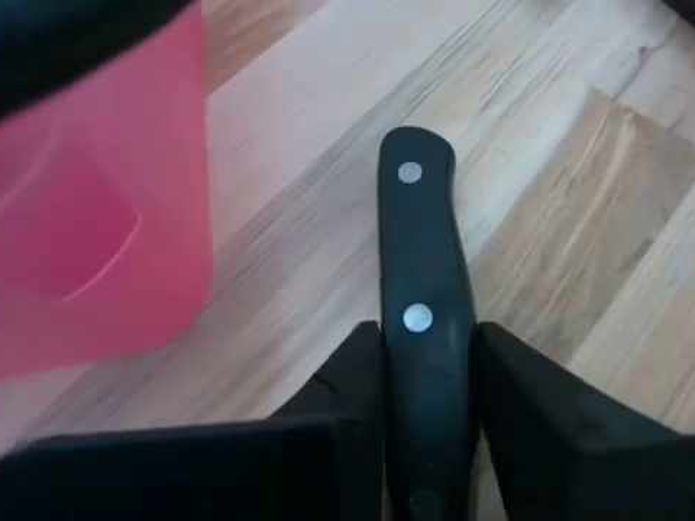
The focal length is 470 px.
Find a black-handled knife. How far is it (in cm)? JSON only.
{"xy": [424, 275], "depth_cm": 9.6}
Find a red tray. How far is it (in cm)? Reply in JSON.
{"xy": [73, 230], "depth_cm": 11.2}
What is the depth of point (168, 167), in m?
0.12
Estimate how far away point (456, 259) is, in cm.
9.8
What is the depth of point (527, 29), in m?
0.15
